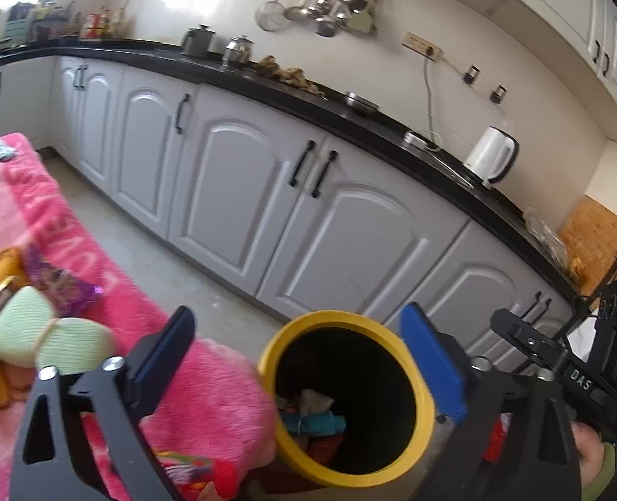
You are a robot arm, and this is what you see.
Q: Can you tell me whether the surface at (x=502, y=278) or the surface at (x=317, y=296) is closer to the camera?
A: surface at (x=502, y=278)
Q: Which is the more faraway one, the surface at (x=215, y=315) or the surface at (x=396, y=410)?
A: surface at (x=215, y=315)
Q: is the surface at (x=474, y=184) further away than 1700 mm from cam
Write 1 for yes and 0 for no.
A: 0
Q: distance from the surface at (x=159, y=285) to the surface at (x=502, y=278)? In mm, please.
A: 1125
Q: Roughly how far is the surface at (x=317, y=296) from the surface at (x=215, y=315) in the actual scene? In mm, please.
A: 381
